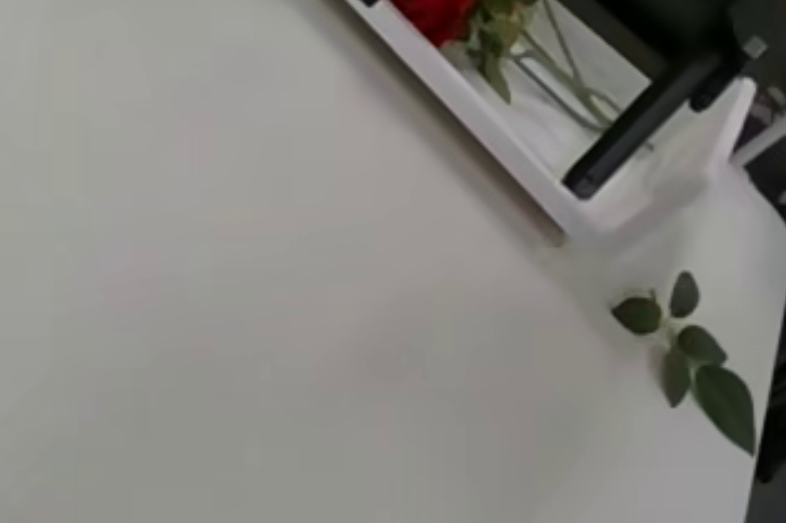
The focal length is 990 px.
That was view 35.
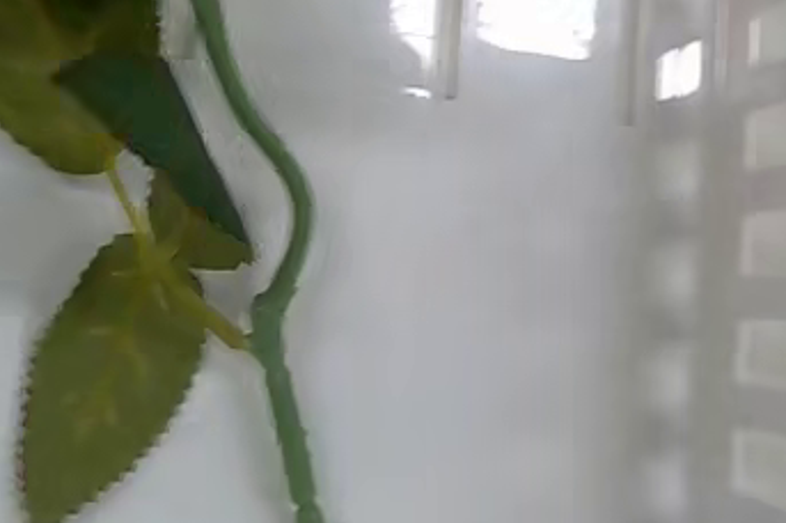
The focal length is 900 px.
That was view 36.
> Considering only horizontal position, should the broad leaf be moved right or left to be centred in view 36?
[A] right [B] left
A
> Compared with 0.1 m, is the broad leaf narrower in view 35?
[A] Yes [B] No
A
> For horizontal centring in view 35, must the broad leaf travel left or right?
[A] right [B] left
B
